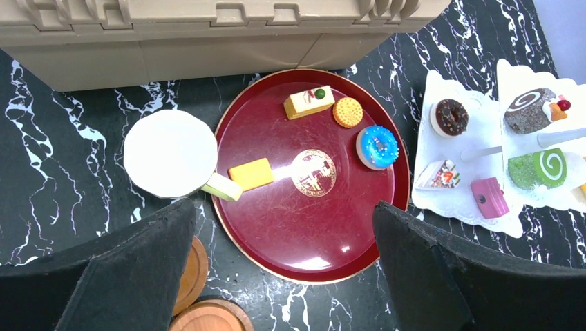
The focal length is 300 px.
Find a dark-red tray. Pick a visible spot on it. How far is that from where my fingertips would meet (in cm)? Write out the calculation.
Where the fingertips would meet: pixel (282, 204), depth ≈ 14.9 cm
Dark-red tray: pixel (305, 235), depth ≈ 41.7 cm
Ahead = object depth - fingertip depth = 41.7 - 14.9 = 26.8 cm
Right of the fingertips ≈ 2.7 cm
Down from the fingertips ≈ 7.6 cm
Distance = √(ahead² + right² + down²) = √(26.8² + 2.7² + 7.6²) = 28.0 cm
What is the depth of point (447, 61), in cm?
56.5
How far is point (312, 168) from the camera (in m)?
0.44
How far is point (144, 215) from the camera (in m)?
0.36
